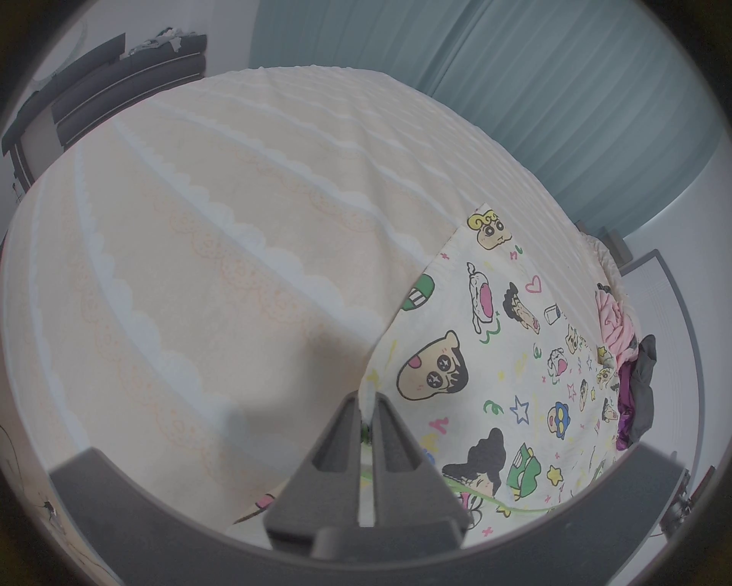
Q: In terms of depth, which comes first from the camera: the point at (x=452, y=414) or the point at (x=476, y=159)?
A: the point at (x=452, y=414)
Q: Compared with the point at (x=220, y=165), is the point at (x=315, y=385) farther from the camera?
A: no
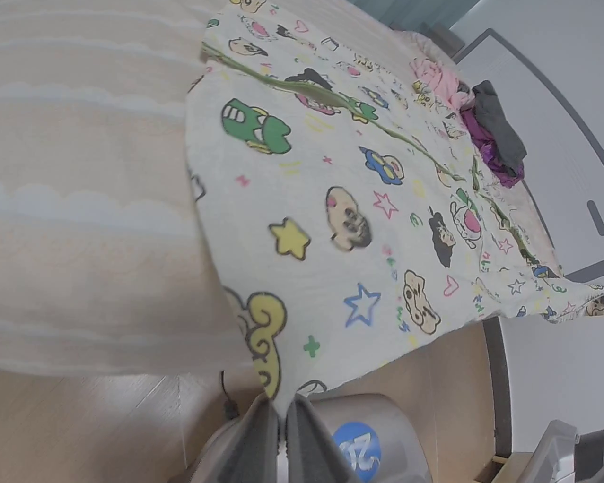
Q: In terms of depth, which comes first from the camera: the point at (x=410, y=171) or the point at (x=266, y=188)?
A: the point at (x=266, y=188)
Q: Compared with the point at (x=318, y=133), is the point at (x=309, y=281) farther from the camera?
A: no
